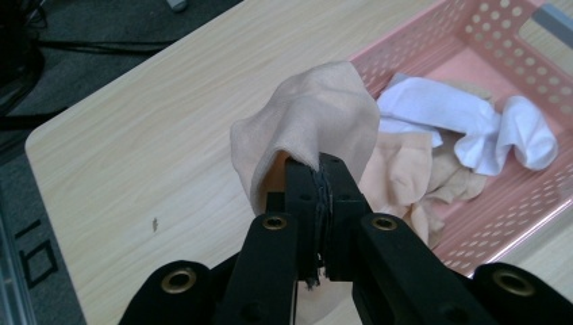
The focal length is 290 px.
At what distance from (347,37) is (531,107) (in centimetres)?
22.6

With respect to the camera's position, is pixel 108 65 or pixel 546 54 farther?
pixel 108 65

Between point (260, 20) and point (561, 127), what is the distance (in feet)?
1.29

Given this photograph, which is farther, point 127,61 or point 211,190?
point 127,61

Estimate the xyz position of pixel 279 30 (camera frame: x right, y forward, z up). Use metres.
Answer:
(-0.008, 0.411, 0.185)

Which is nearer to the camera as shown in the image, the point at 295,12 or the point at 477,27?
the point at 477,27

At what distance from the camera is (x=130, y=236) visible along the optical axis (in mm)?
340

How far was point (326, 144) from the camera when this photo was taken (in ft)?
0.47

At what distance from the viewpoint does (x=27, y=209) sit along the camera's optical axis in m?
1.10

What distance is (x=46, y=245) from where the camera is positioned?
1050 mm

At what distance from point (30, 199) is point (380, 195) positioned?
4.467ft

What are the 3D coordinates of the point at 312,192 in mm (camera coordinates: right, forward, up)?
(8, 88, -9)

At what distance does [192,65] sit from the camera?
0.41m

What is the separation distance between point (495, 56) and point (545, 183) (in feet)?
0.52

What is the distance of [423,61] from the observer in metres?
0.36

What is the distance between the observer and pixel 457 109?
0.967 feet

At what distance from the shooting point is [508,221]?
0.837 feet

